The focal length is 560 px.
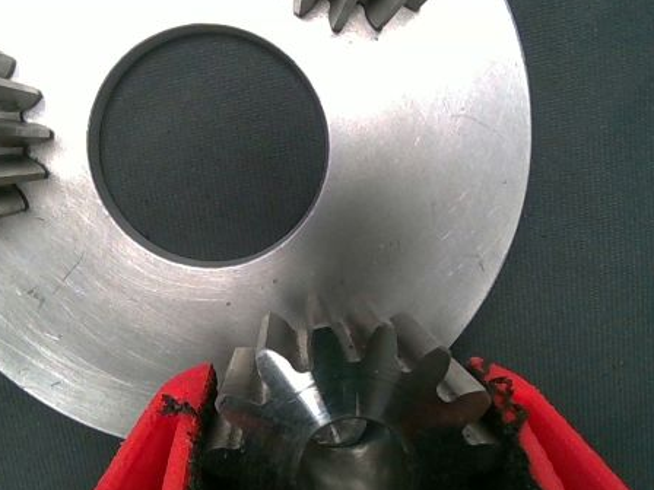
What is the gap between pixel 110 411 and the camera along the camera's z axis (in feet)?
0.408

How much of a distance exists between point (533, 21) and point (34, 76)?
0.107 metres

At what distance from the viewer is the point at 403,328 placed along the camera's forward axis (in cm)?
8.9

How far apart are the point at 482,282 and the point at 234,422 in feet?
0.233

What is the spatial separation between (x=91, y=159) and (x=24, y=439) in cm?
7.1

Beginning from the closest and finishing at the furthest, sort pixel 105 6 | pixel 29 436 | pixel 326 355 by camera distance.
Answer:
pixel 326 355 < pixel 105 6 < pixel 29 436

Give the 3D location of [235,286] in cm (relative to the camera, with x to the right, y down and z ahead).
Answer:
(-2.0, 0.9, 12.2)

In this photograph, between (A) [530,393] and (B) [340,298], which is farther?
(B) [340,298]

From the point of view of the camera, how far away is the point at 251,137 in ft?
0.401

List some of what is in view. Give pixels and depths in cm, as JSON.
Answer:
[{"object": "round steel plate", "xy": [432, 184], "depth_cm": 12.2}]

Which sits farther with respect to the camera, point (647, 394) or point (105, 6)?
point (647, 394)

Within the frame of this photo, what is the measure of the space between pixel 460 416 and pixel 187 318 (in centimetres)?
6.6

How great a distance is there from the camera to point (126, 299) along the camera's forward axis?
12.0 cm

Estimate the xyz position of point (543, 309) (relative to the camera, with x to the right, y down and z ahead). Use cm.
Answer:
(5.1, 1.5, 13.6)

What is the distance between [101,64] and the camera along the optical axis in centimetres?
11.1

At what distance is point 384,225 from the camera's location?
12.3cm

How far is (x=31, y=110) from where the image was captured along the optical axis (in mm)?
111

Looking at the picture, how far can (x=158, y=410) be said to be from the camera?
7.7cm
